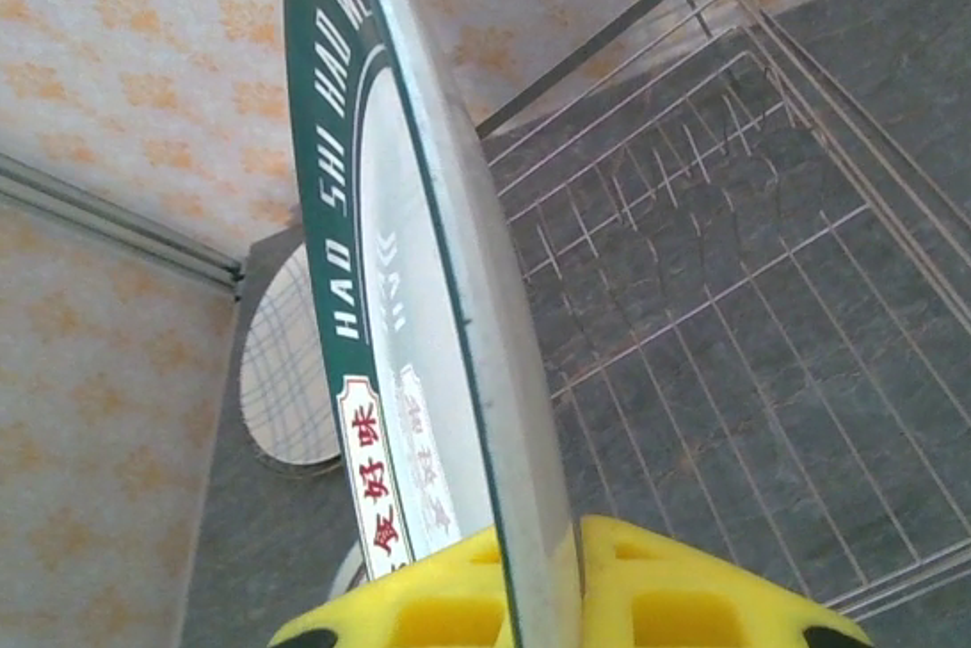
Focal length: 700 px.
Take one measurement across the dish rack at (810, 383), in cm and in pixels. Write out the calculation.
Physical size ≈ 48.7 cm
Edges: (532, 86), (959, 576)
Size in pixels = √((959 - 532)² + (576 - 86)²) = 650 px
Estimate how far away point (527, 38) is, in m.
0.58
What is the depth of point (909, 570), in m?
0.38
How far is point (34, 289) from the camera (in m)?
0.71
